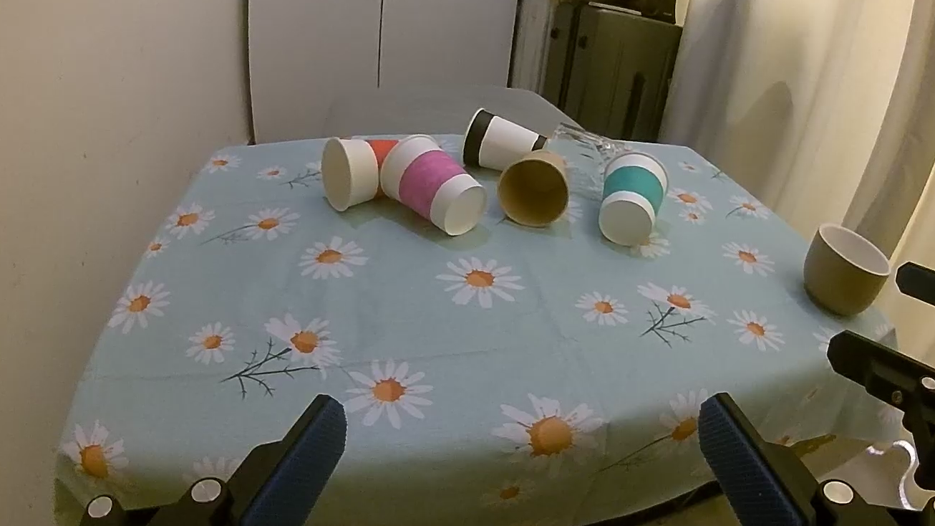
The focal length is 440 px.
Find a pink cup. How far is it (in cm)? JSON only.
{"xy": [421, 176], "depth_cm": 38.9}
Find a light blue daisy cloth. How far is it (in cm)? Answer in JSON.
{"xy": [520, 380], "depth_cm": 28.3}
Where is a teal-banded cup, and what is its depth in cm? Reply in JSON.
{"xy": [636, 183], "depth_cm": 42.6}
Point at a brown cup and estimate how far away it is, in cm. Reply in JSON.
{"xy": [846, 270], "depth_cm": 35.7}
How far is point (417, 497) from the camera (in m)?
0.23
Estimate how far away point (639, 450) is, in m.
0.28
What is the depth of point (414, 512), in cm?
24.0
